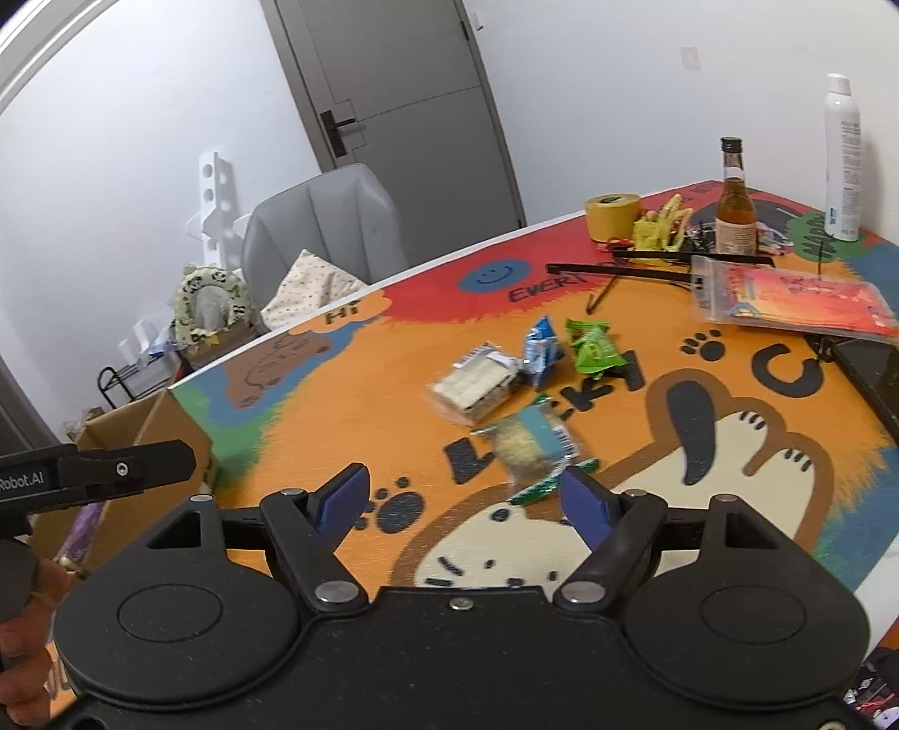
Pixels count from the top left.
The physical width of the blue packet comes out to 3.0 cm.
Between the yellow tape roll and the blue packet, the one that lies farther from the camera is the yellow tape roll.
